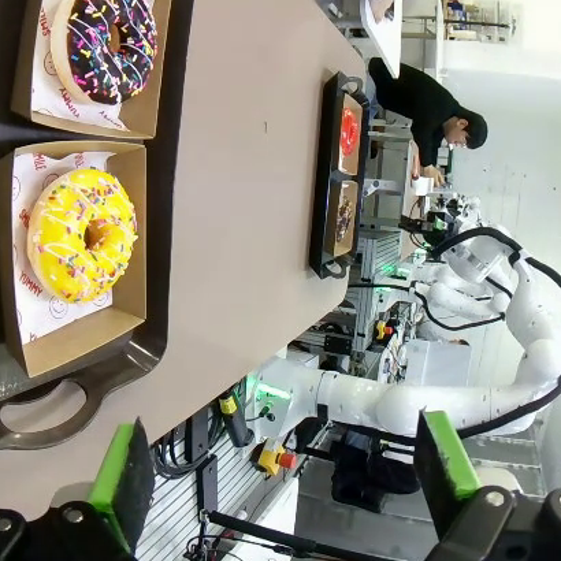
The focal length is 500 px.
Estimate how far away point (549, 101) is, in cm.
414.3
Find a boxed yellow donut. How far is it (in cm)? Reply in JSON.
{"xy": [63, 311], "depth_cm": 34.0}
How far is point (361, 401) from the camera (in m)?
1.086
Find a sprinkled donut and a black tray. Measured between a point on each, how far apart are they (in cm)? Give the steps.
Sprinkled donut: pixel (101, 41), depth ~ 28.6 cm
Black tray: pixel (324, 263), depth ~ 92.5 cm
Difference in the image plane ~ 23.3 cm
Depth difference = 92.5 - 28.6 = 63.9 cm
Total distance = sqrt(difference in the image plane**2 + depth difference**2) = sqrt(23.3**2 + 63.9**2) = 68.0 cm
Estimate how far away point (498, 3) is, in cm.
400.2
